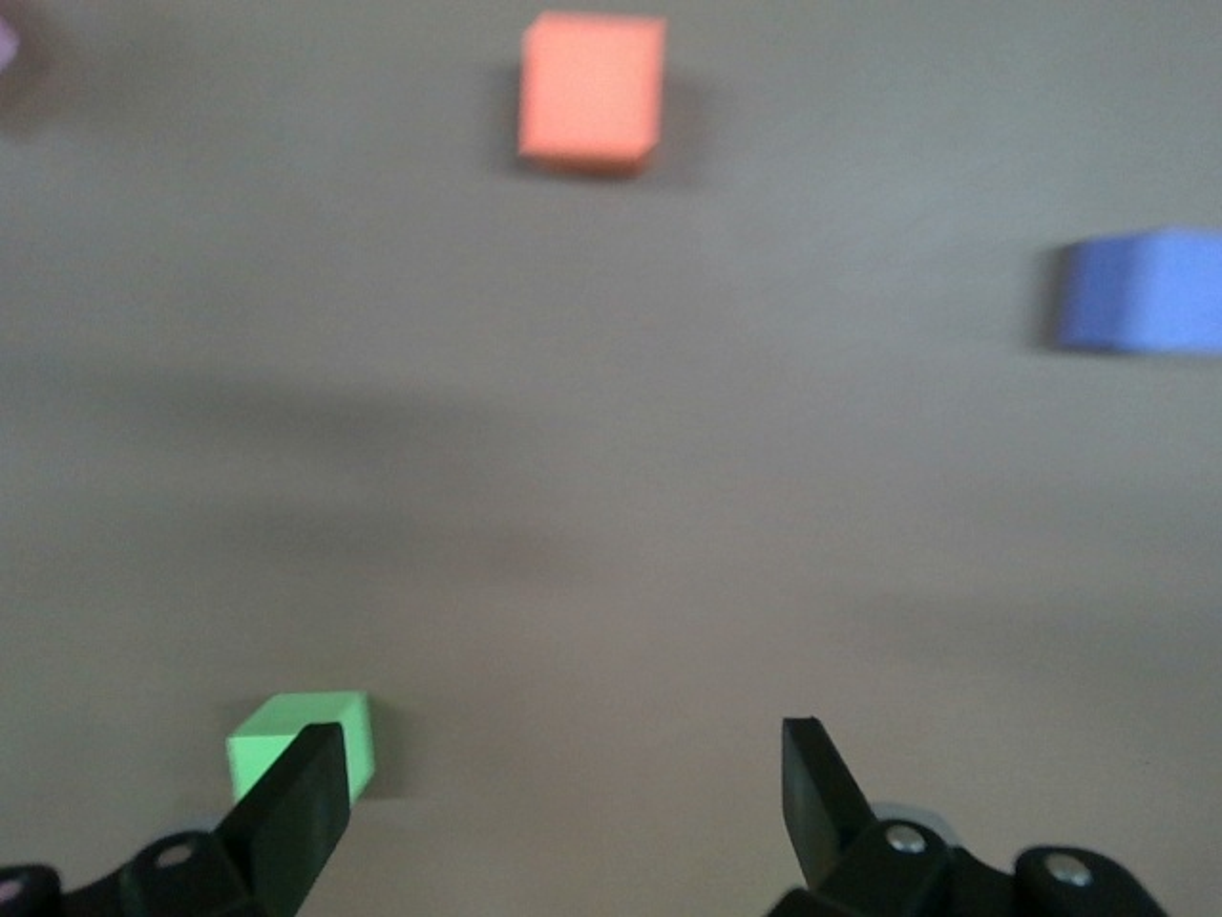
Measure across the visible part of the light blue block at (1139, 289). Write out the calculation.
Physical span ≈ 6.0 cm
Edge pixels: (1139, 234), (1139, 350)
Span in the image = 350 − 234 = 116 px
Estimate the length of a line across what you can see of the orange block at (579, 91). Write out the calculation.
Physical span ≈ 7.0 cm
Edge pixels: (521, 88), (662, 96)
Span in the image = √((662 − 521)² + (96 − 88)²) = 141 px
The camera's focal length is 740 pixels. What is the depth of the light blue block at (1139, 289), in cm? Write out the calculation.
Depth = focal length × physical span / span in the image = 740 × 6.0 / 116 = 38.3 cm
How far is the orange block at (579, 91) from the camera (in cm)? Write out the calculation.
Depth = focal length × physical span / span in the image = 740 × 7.0 / 141 = 36.7 cm
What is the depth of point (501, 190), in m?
0.427
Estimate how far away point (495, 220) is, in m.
0.431
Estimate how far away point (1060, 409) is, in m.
0.445
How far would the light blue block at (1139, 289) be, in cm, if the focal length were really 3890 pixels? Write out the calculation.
Depth = focal length × physical span / span in the image = 3890 × 6.0 / 116 = 201.2 cm
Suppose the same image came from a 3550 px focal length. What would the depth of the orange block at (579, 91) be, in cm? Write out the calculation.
Depth = focal length × physical span / span in the image = 3550 × 7.0 / 141 = 176.2 cm
